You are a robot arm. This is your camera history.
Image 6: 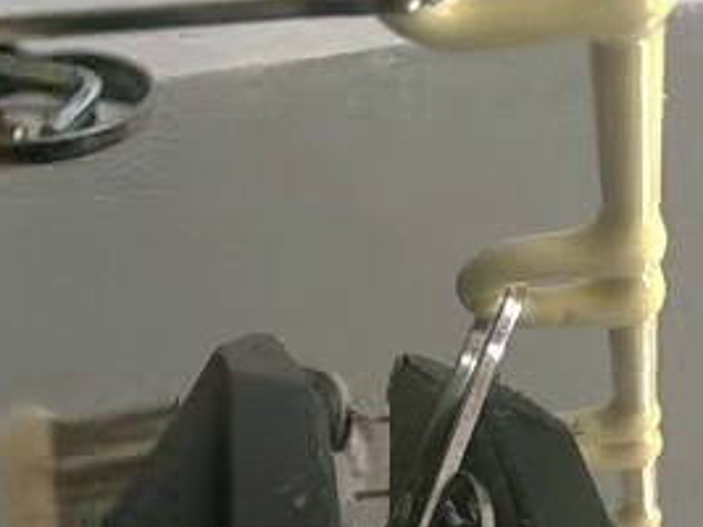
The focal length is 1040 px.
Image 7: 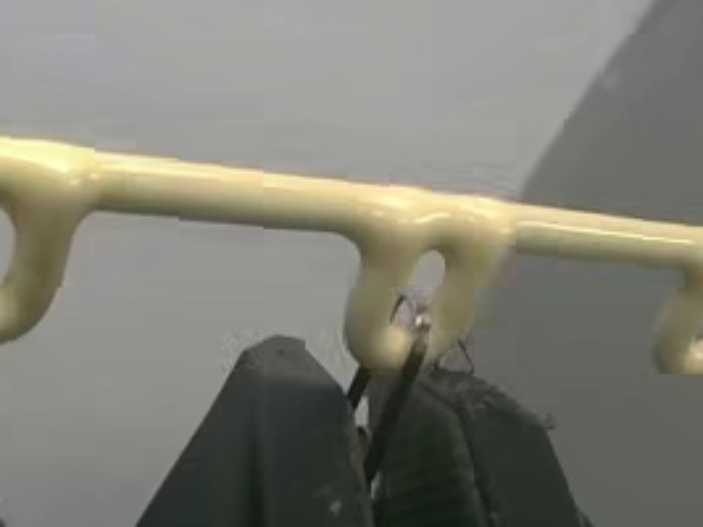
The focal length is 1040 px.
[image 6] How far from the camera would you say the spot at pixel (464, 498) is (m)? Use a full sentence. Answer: From where the picture was taken, the spot at pixel (464, 498) is about 0.079 m away.
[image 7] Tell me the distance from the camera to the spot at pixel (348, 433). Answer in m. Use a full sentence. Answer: The spot at pixel (348, 433) has a depth from the camera of 0.078 m.
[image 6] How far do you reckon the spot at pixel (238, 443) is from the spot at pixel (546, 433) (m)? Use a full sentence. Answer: The spot at pixel (238, 443) and the spot at pixel (546, 433) sit about 0.025 m from each other.
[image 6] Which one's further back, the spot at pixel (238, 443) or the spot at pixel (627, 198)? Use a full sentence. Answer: Comparing the spot at pixel (627, 198) and the spot at pixel (238, 443), the more distant object is the spot at pixel (627, 198).
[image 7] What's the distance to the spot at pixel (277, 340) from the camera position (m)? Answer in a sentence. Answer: The distance between the camera and the spot at pixel (277, 340) comes out to 0.088 m.
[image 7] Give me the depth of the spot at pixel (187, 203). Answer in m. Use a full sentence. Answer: The scene depth at the spot at pixel (187, 203) is 0.085 m.
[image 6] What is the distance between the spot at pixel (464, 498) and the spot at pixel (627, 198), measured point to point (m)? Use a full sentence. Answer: The spot at pixel (464, 498) and the spot at pixel (627, 198) are 0.065 m apart.
